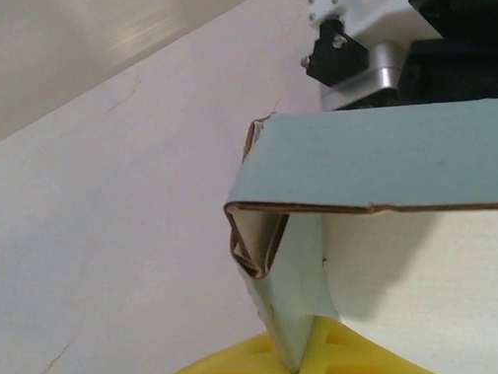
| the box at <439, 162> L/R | right |
